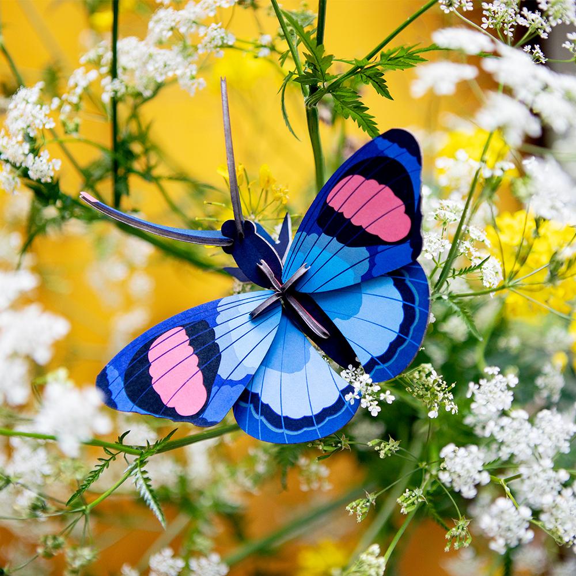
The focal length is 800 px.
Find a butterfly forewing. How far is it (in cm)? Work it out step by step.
Location: (362, 217)
Endpoints: (308, 292), (416, 142)
Size in the image = sqrt((416 - 308)^2 + (292 - 142)^2) = 185 px
Actual size ≈ 6.7 cm
Depth = focal length * actual size / size in the image = 800 * 6.7 / 185 = 29.0 cm
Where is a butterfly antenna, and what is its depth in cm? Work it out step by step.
Location: (231, 162)
Endpoints: (221, 78), (239, 237)
Size in the image = sqrt((239 - 221)^2 + (237 - 78)^2) = 160 px
Actual size ≈ 5.8 cm
Depth = focal length * actual size / size in the image = 800 * 5.8 / 160 = 29.0 cm
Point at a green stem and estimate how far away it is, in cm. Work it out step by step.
Location: (462, 221)
Endpoints: (436, 292), (492, 131)
Size in the image = sqrt((492 - 436)^2 + (292 - 131)^2) = 170 px
Actual size ≈ 6.4 cm
Depth = focal length * actual size / size in the image = 800 * 6.4 / 170 = 30.1 cm
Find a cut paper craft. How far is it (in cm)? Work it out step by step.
Location: (294, 307)
Endpoints: (152, 414), (417, 204)
Size in the image = sqrt((417 - 152)^2 + (414 - 204)^2) = 338 px
Actual size ≈ 12.6 cm
Depth = focal length * actual size / size in the image = 800 * 12.6 / 338 = 29.8 cm
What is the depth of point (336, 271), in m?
0.30
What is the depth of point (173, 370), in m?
0.30
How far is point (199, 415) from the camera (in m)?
0.30
